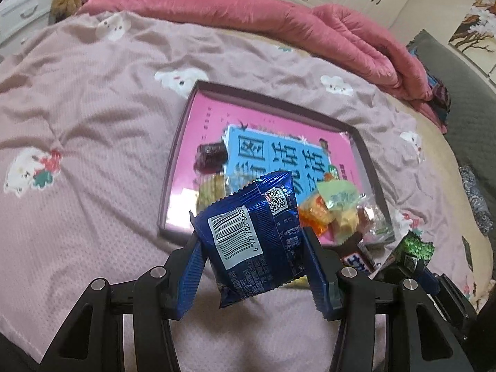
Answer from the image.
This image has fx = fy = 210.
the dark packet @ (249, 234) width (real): 50 mm.
